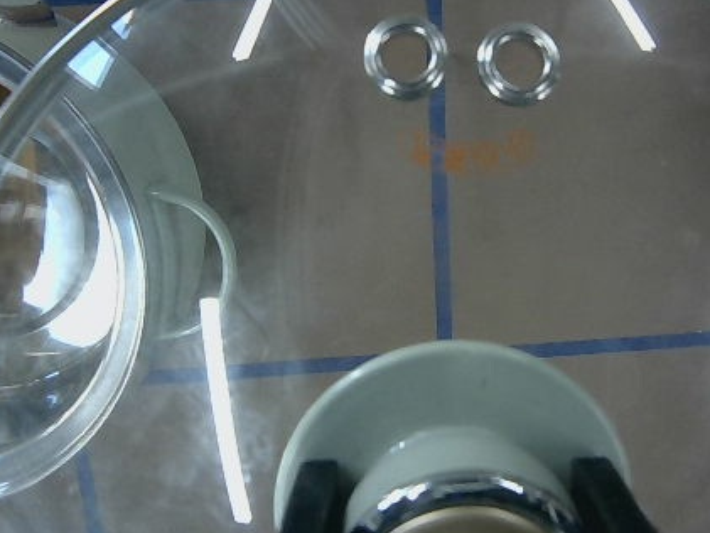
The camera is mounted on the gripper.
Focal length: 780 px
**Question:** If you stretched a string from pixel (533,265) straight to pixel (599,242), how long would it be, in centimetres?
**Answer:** approximately 4.0 cm

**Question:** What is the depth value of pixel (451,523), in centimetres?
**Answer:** approximately 12.5 cm

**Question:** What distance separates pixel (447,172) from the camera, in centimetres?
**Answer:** approximately 40.3 cm

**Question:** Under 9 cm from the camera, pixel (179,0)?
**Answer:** nope

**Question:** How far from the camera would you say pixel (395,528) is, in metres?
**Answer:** approximately 0.126 m

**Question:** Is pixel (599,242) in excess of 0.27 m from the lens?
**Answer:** yep

